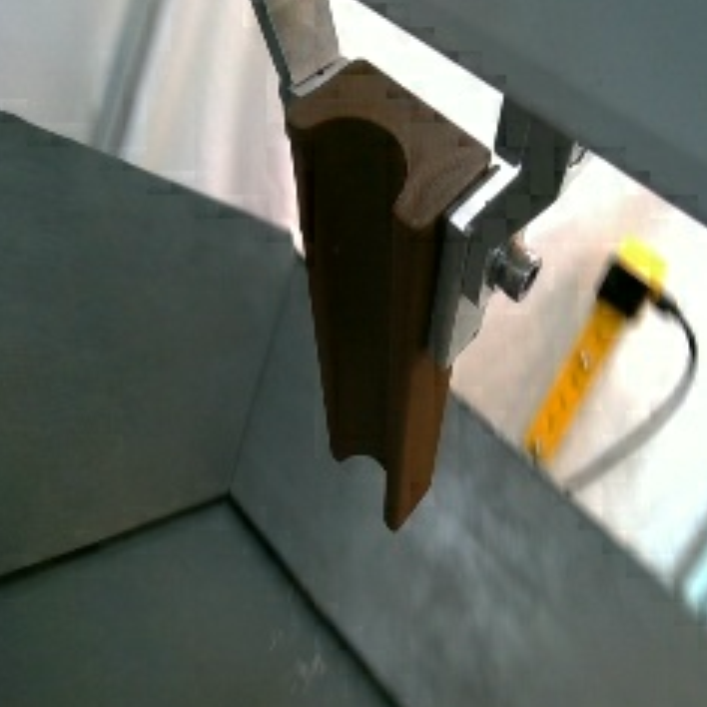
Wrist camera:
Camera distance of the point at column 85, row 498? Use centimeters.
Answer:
Close to 29.9 centimeters.
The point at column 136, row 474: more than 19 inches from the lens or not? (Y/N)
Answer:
N
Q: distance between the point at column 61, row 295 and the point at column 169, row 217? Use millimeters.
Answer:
Somewhere around 110 millimeters.
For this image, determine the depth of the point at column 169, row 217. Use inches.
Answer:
It's roughly 15.3 inches from the lens.
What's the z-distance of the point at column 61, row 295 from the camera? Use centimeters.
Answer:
Maybe 30.1 centimeters.
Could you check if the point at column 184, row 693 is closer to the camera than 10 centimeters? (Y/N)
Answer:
N
